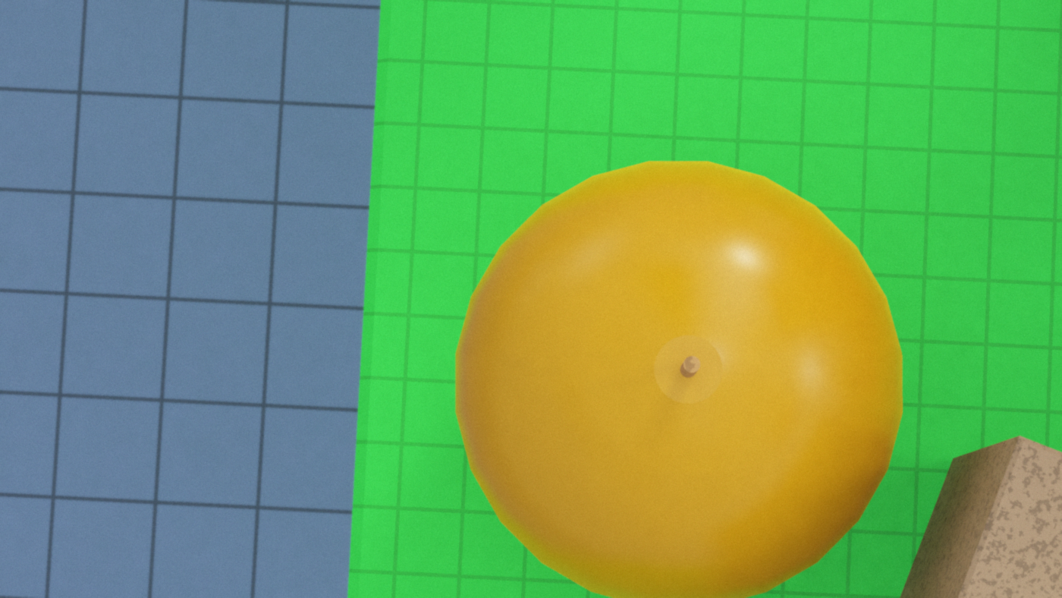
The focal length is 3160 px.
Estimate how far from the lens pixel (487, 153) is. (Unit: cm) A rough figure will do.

55 cm

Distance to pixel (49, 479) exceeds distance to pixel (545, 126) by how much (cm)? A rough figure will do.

71 cm

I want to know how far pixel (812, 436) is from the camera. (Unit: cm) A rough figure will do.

48 cm

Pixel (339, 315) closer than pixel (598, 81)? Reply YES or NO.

NO

